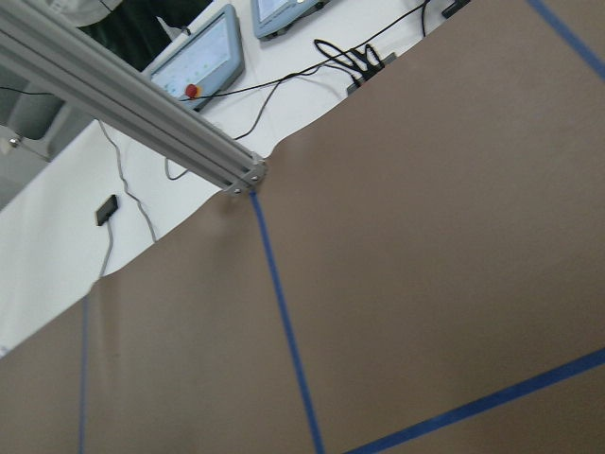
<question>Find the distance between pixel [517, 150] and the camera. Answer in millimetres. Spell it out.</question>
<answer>Four hundred twenty-seven millimetres</answer>
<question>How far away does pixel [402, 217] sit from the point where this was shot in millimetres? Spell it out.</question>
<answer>Four hundred seventy-six millimetres</answer>
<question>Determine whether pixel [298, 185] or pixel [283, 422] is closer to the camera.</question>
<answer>Pixel [283, 422]</answer>
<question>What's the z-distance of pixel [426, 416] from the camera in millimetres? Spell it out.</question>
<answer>Three hundred ninety-five millimetres</answer>
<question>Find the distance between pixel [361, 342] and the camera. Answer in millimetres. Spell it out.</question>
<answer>Four hundred fifty-five millimetres</answer>
